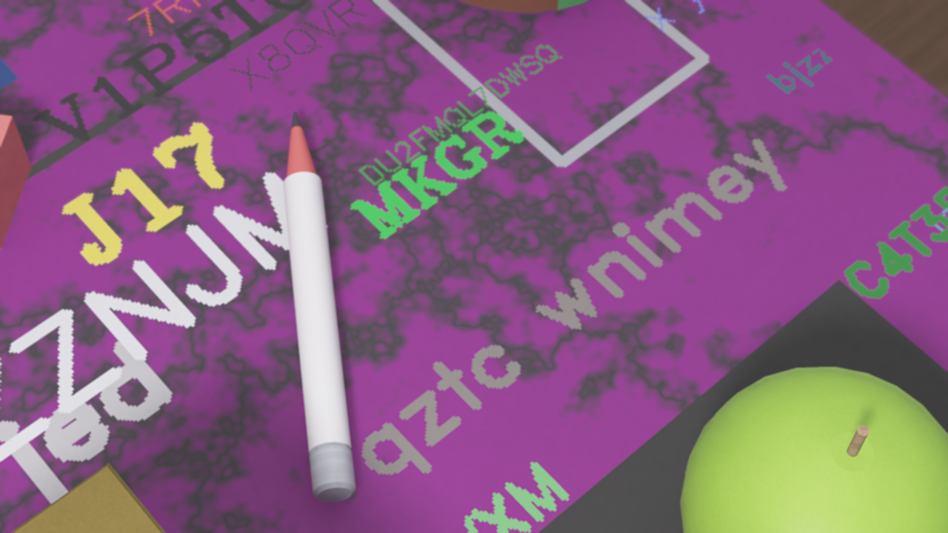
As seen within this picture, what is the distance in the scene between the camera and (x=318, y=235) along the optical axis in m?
0.419

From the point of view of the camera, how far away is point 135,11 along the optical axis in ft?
1.551

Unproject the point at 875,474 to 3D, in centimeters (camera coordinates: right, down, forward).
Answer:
(8.5, 4.4, 32.9)

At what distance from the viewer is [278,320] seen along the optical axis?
41.6cm

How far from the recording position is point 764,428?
1.113 ft

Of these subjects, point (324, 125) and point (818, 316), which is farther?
point (324, 125)

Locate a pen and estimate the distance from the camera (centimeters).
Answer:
(317, 326), 40.3 centimeters

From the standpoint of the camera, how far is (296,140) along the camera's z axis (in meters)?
0.438

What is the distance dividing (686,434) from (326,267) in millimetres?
104

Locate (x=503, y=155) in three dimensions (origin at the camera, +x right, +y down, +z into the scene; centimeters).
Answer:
(0.8, -3.2, 44.6)

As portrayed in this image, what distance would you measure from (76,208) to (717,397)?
183 millimetres

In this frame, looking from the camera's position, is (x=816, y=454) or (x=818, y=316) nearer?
(x=816, y=454)

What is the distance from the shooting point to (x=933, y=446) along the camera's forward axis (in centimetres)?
33.8

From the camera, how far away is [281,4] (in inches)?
18.70

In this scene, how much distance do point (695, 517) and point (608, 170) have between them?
12.8 centimetres

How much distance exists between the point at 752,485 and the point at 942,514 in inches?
1.60

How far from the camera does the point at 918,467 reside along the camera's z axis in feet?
1.090

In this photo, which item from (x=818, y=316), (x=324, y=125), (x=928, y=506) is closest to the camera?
(x=928, y=506)
